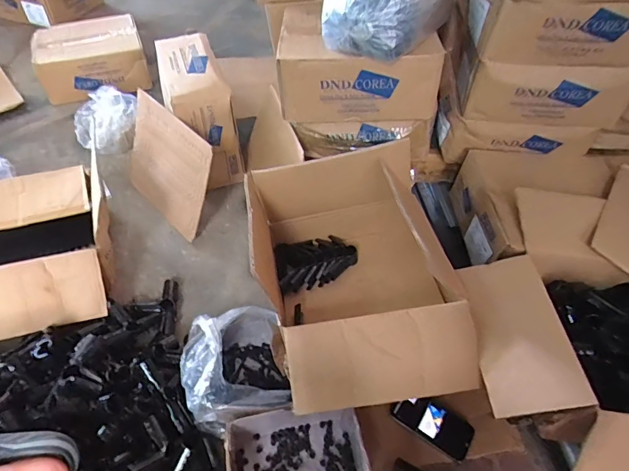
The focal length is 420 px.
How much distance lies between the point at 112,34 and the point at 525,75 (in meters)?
1.314

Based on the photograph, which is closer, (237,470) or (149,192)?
(237,470)

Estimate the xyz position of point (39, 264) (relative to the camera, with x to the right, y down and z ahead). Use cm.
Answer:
(-51.7, 5.4, 79.0)

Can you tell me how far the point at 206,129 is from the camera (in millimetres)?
1004

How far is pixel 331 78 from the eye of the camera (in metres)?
0.841

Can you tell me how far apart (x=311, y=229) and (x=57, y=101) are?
104.8 cm

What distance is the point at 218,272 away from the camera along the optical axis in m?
0.976

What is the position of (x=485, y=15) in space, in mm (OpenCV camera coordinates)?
(328, -422, 803)

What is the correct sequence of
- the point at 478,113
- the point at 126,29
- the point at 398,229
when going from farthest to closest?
the point at 126,29 → the point at 478,113 → the point at 398,229

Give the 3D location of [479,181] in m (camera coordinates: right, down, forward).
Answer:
(0.380, -0.125, 0.968)

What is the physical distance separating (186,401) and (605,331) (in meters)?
0.702

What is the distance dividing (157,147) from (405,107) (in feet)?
2.014

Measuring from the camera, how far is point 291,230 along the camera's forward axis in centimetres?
97.3

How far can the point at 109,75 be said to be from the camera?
4.548 feet

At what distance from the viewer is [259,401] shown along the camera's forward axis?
2.245 ft

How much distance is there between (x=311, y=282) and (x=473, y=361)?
343mm

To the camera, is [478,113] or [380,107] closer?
[380,107]

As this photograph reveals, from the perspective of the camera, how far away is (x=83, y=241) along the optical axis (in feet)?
3.161

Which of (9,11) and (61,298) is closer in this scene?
(61,298)

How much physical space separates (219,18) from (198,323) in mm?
1651

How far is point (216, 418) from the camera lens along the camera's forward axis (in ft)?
2.225

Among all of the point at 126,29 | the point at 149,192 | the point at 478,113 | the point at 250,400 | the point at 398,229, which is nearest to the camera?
the point at 250,400

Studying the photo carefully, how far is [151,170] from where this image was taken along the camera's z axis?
109.6cm
